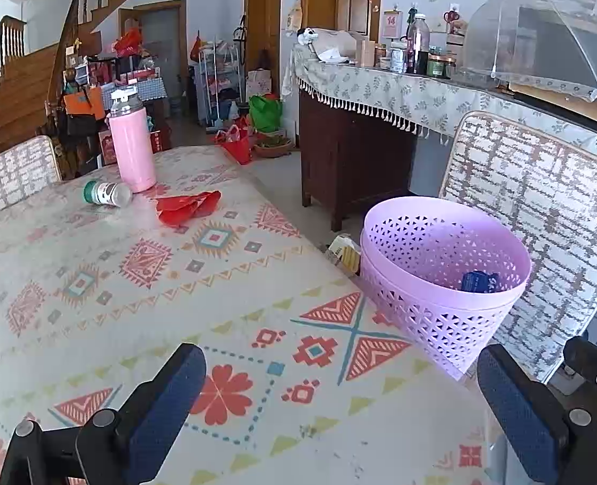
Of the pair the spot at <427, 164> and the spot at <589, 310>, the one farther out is the spot at <427, 164>.
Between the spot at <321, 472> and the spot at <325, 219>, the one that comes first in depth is the spot at <321, 472>.
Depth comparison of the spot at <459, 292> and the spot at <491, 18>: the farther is the spot at <491, 18>.
